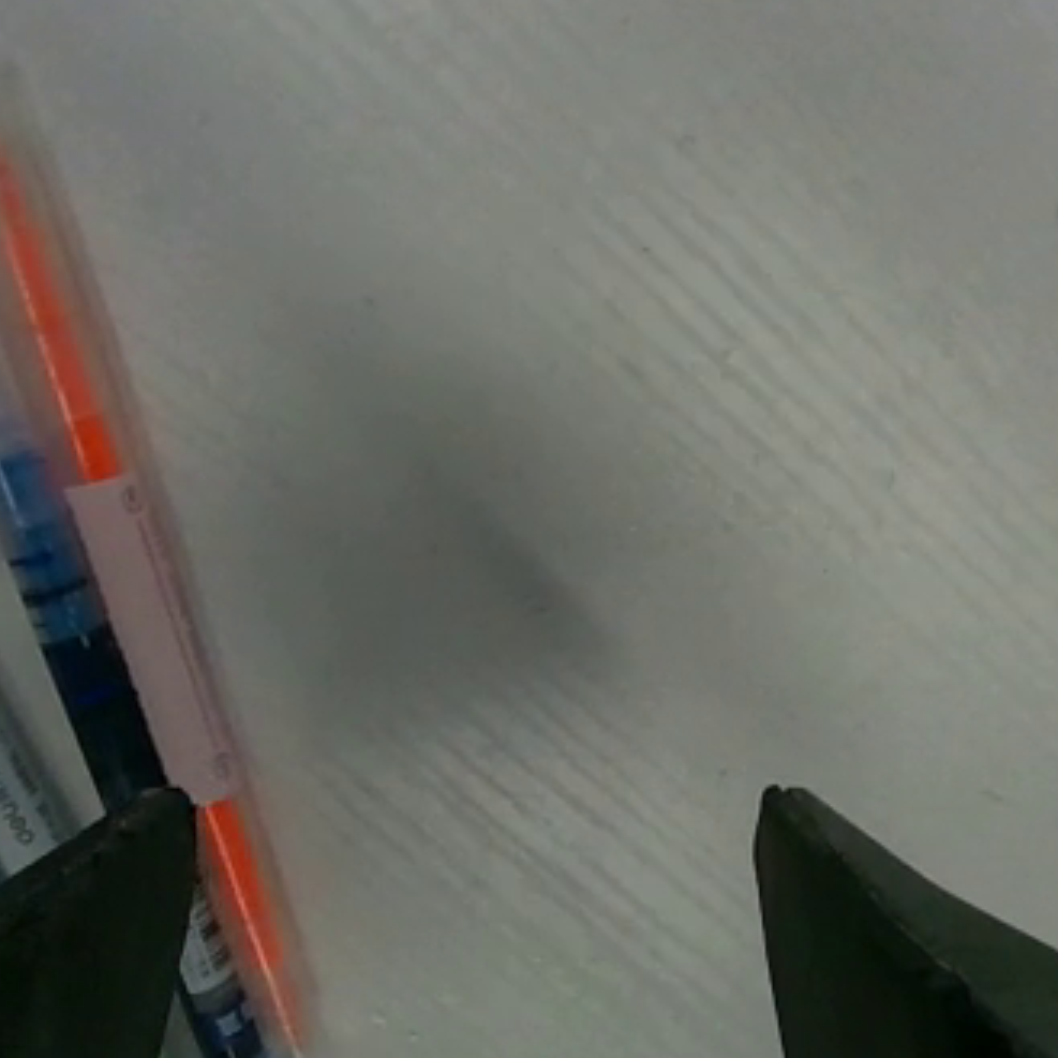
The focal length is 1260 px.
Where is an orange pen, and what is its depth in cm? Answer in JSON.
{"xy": [65, 348], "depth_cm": 16.5}
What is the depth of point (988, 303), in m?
0.179
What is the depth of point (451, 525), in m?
0.180
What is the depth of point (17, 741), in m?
0.177
